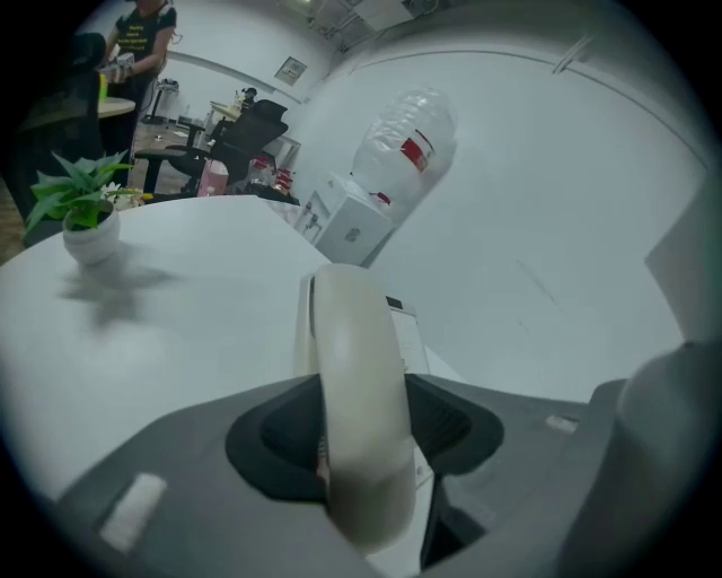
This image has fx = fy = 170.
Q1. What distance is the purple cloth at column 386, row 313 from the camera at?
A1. purple cloth not found

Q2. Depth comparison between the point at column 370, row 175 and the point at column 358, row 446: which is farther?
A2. the point at column 370, row 175

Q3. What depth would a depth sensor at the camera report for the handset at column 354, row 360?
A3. 8.8 centimetres

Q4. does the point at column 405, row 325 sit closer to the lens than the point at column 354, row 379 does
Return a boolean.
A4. false

